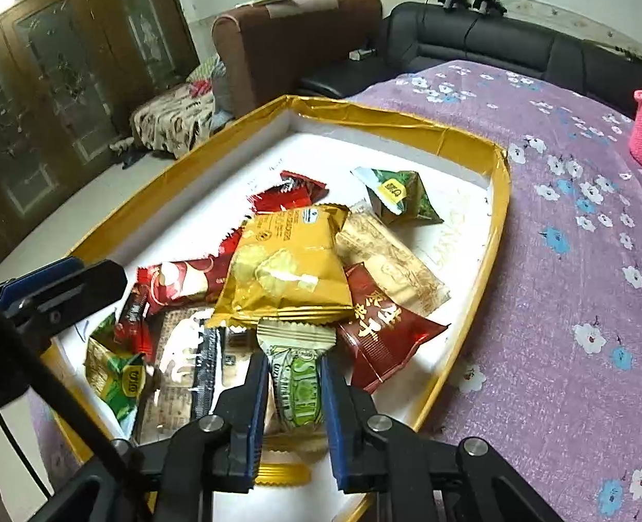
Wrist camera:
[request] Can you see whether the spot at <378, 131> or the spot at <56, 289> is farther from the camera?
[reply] spot at <378, 131>
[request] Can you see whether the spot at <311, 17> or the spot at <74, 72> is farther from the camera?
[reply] spot at <74, 72>
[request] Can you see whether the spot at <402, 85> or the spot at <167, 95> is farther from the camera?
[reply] spot at <167, 95>
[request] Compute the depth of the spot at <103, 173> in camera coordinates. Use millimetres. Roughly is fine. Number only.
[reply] 2257
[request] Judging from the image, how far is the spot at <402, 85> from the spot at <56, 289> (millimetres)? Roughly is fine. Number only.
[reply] 469
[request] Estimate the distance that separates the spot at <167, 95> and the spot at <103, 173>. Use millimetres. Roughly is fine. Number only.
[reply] 899
